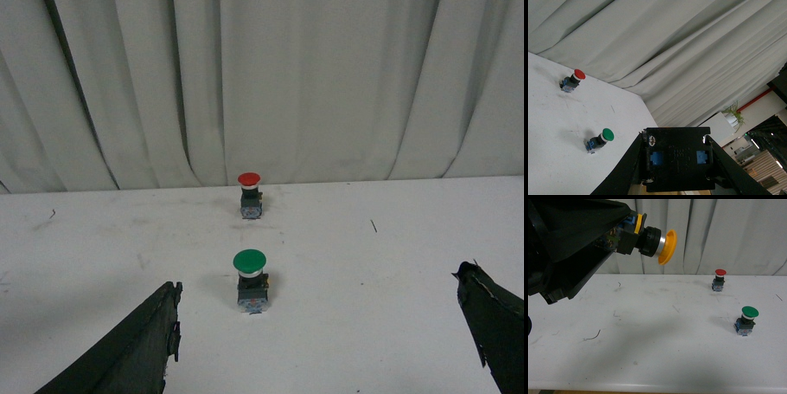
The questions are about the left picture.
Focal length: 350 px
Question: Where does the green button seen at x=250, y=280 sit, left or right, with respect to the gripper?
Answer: For the green button seen at x=250, y=280, it's left.

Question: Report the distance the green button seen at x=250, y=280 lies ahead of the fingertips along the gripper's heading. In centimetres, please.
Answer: That'd be 23.2 centimetres.

